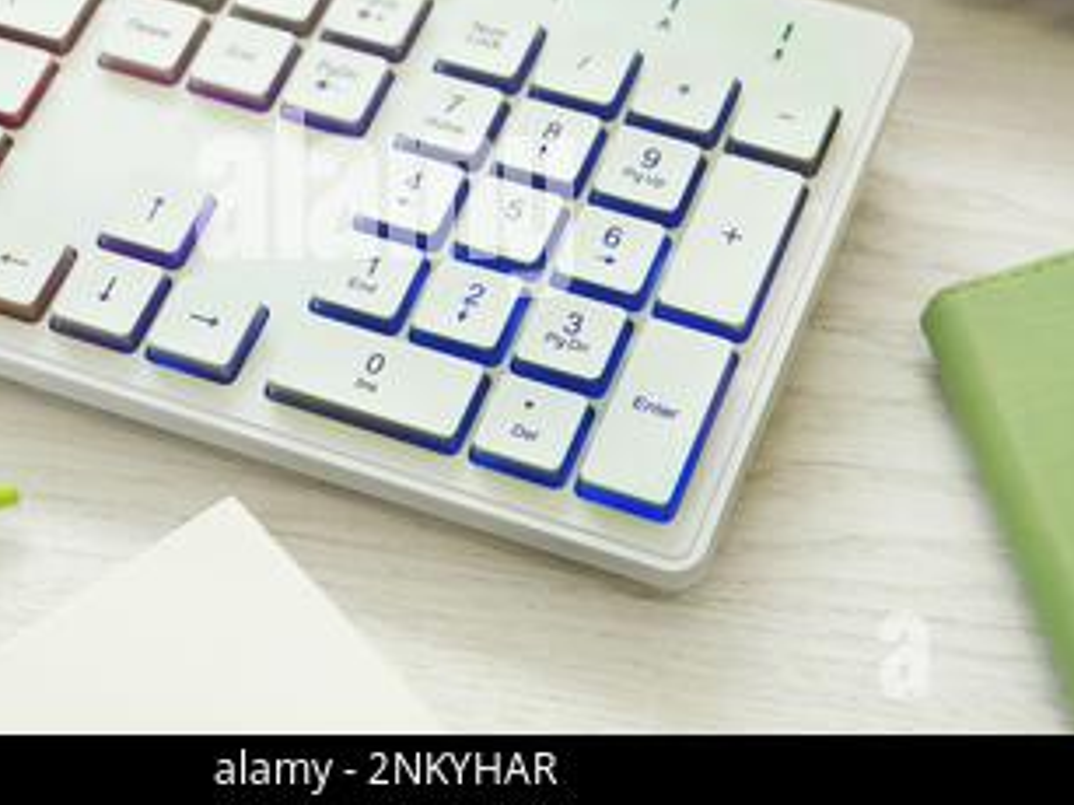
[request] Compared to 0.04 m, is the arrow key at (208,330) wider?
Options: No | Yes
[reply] No
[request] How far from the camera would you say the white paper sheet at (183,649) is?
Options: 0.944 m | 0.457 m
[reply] 0.457 m
